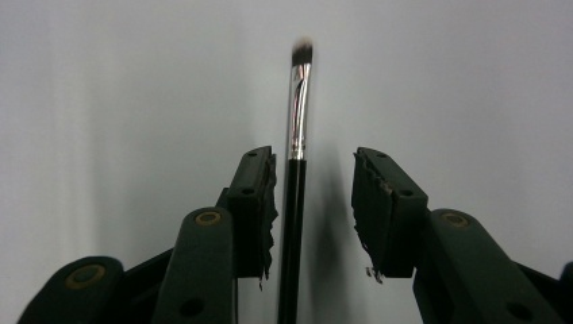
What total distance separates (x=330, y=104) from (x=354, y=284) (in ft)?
0.250

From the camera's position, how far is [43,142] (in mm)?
129

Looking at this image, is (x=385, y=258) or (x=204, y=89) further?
(x=204, y=89)

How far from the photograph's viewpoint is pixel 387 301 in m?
0.119

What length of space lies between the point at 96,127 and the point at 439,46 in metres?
0.157

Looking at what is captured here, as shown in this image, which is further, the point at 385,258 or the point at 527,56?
the point at 527,56

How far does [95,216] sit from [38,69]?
73mm

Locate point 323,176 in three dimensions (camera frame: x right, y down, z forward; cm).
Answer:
(1.6, 0.6, 12.5)

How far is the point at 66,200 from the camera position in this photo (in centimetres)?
12.6

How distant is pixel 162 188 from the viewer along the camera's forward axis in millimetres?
126

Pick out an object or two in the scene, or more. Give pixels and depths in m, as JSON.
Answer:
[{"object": "brush", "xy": [295, 203], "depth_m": 0.121}]

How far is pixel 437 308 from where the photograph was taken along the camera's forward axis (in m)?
0.063

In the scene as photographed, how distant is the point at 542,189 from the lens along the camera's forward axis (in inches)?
4.82

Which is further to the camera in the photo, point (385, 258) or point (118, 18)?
point (118, 18)

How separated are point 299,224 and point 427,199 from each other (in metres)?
0.061

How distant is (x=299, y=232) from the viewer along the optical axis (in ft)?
0.397

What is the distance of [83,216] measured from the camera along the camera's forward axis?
0.126 meters

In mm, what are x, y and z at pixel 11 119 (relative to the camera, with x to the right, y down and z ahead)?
(-124, -19, 131)
